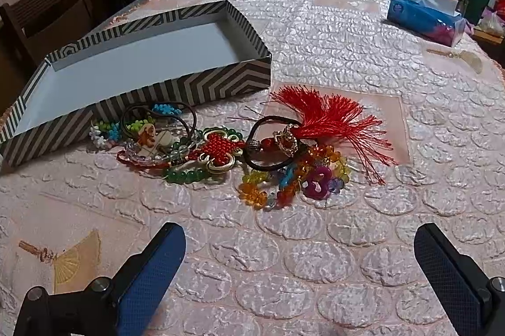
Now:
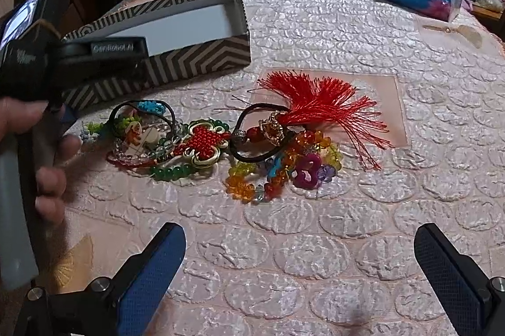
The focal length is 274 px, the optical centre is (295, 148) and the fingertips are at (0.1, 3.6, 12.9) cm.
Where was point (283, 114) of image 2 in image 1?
[296, 128]
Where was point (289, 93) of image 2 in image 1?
[300, 107]
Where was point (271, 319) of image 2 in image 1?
[280, 319]
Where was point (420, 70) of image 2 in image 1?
[423, 93]
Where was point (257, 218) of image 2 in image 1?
[269, 224]
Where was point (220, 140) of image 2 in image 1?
[235, 148]
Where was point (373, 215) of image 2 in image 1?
[377, 225]
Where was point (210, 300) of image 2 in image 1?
[221, 300]
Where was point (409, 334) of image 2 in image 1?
out of view
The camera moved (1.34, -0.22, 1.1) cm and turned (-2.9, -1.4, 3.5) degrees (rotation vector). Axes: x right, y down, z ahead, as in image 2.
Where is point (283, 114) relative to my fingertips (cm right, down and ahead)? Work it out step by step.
Same point in image 1: (296, 128)
Lens distortion: small
With the camera's turn undone = (296, 128) rotated by (2.9, 1.4, -3.5) degrees = (301, 114)
Parallax in x = 301 − 283 = 18 px
Pixels from centre = 301 − 295 = 6 px
Depth = (focal length × move right − pixels from centre × move ahead) / parallax = (274 × 1.34 − 6 × 1.1) / 18 = (367.16 − 6.6) / 18 = 360.56 / 18 = 20.0 cm
Right of the camera = (x − centre x) × depth / focal length = (283 − 295) × 20.0 / 274 = -0.9 cm
Down from the camera = (y − centre y) × depth / focal length = (114 − 148) × 20.0 / 274 = -2.5 cm
Offset = (right, down, depth) − fingertips = (-0.9, -2.5, 20.0) − (0.1, 3.6, 12.9) = (-1.0, -6.1, 7.1) cm
Between the fingers? no
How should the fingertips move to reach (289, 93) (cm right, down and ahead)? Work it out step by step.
Same point in image 1: (300, 107)
Lens distortion: small
With the camera's turn undone = (300, 107) rotated by (2.9, 1.4, -3.5) degrees = (304, 92)
Parallax in x = 304 − 289 = 15 px
Pixels from centre = 304 − 295 = 9 px
Depth = (focal length × move right − pixels from centre × move ahead) / parallax = (274 × 1.34 − 9 × 1.1) / 15 = (367.16 − 9.9) / 15 = 357.26 / 15 = 23.8 cm
Right of the camera = (x − centre x) × depth / focal length = (289 − 295) × 23.8 / 274 = -0.5 cm
Down from the camera = (y − centre y) × depth / focal length = (93 − 148) × 23.8 / 274 = -4.8 cm
Offset = (right, down, depth) − fingertips = (-0.5, -4.8, 23.8) − (0.1, 3.6, 12.9) = (-0.6, -8.4, 10.9) cm
Between the fingers? no
